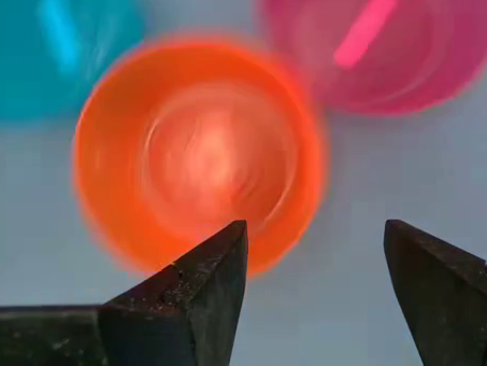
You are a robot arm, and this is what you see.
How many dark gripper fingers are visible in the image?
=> Two dark gripper fingers are visible.
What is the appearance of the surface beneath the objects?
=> The surface is plain and pale bluish-grey.
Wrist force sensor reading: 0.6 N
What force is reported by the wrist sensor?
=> The wrist sensor reports a force of 0.6 N.
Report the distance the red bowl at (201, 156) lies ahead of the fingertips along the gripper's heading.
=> 10.1 cm forward.
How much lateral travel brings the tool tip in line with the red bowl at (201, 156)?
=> 6.0 cm left to line up with the red bowl at (201, 156).
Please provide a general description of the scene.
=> An orange, round, bowl-like container rests on a plain, light surface, with a pink container and a teal item partly visible near the top of the view. Two dark gripper fingers extend into the lower part of the image. The containers appear blurred, and bright reflections are visible on them.
